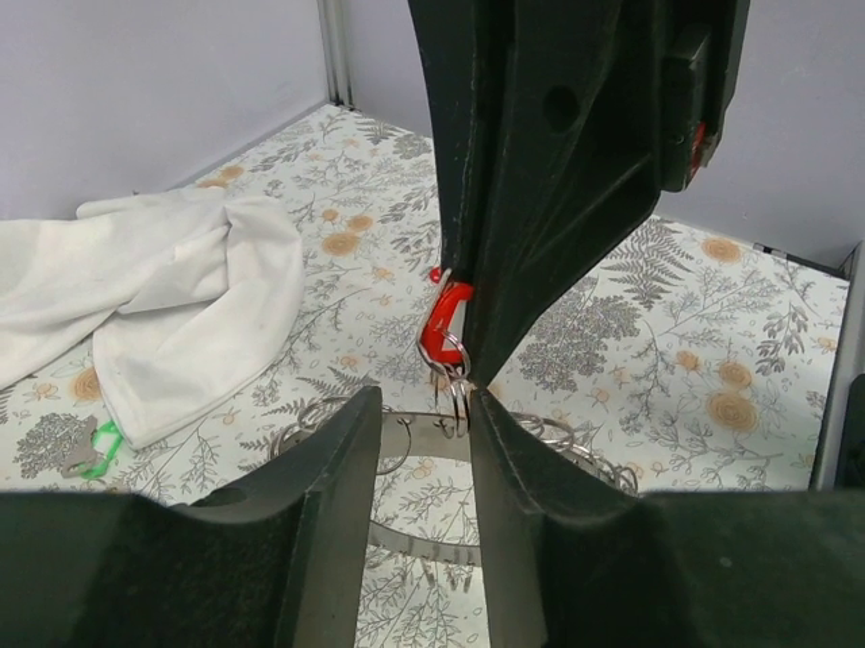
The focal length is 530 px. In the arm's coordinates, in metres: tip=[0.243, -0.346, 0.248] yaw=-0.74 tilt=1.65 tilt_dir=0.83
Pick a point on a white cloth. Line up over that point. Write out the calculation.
White cloth: at (181, 280)
Spot straight below the gripper: (419, 630)
Error right in the picture ~ -0.216 m
Error up in the picture ~ 0.269 m
Picture right, in the arm's axes = (cos(yaw), sin(yaw)) = (cos(-0.74), sin(-0.74)) = (0.738, -0.674)
Picture up, in the arm's axes = (-sin(yaw), cos(yaw)) = (0.674, 0.738)
Move = error right * picture right + error up * picture up = -0.216 * (0.738, -0.674) + 0.269 * (0.674, 0.738) = (0.022, 0.344) m
New position = tip + move = (0.243, -0.346) + (0.022, 0.344) = (0.265, -0.002) m
Length of the move = sqrt(0.022**2 + 0.344**2) = 0.345 m
Lined up before moving (within 0.02 m)? 0.345 >= 0.02, so no
